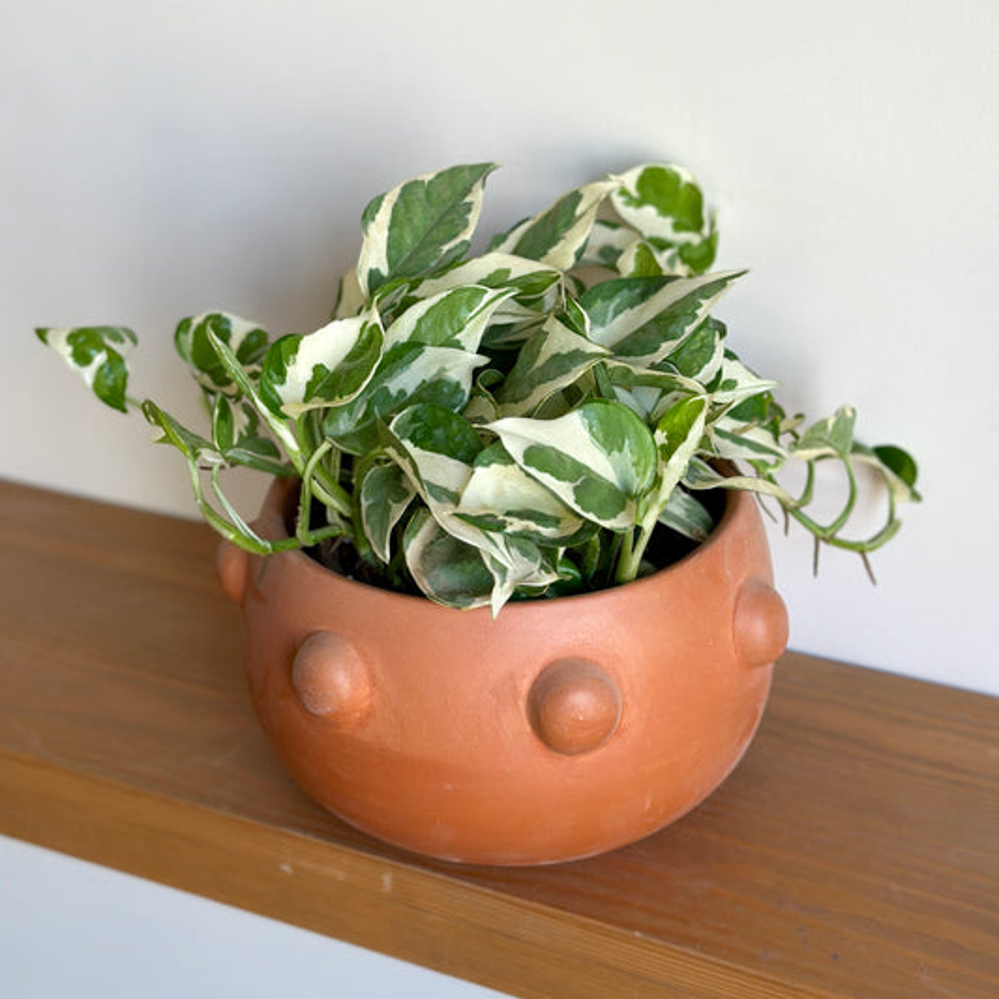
The raised bump on pot at pixel (x=574, y=705) has a width of 33 millimetres.
The estimate for the length of the terracotta planter is 183 millimetres.
The estimated length of the variegated leaf at pixel (x=441, y=490) is 72 millimetres.
The overall length of the pothos plant at pixel (x=503, y=396) works out to 284 millimetres.
Side to side, the width of the variegated leaf at pixel (x=441, y=490) is about 37 millimetres.
Measured from the camera, the terracotta planter is 694 millimetres away.
